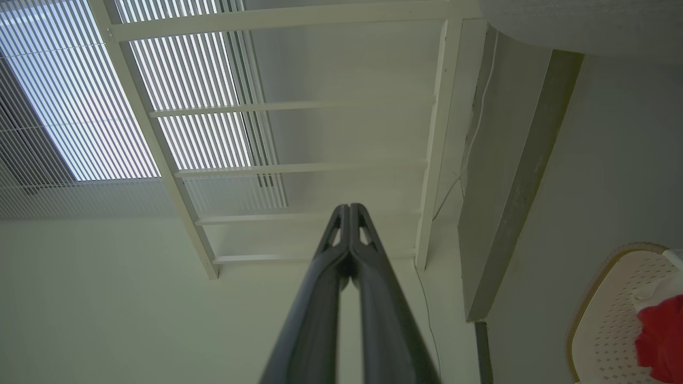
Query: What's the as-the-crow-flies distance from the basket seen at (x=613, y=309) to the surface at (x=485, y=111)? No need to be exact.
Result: approx. 23 inches
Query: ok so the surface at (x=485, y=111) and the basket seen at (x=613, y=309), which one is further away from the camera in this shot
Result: the surface at (x=485, y=111)
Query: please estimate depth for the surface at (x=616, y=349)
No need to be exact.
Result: approx. 16 inches
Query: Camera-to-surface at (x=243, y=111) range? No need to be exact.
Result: approx. 30 inches
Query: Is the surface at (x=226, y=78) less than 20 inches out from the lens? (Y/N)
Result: N
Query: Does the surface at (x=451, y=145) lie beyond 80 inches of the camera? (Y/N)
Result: N
